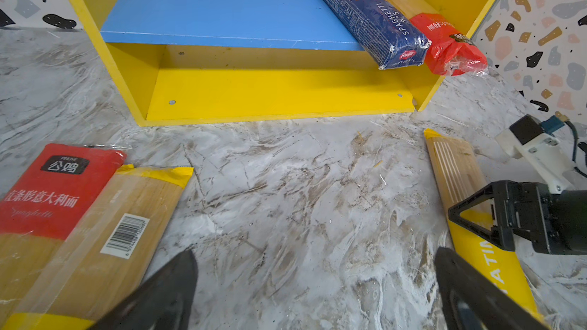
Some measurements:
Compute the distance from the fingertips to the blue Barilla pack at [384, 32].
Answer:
~27.4 centimetres
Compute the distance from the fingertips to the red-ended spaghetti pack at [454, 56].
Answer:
~33.0 centimetres
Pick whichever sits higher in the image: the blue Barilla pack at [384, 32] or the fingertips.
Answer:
the blue Barilla pack at [384, 32]
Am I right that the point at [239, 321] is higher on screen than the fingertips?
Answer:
no
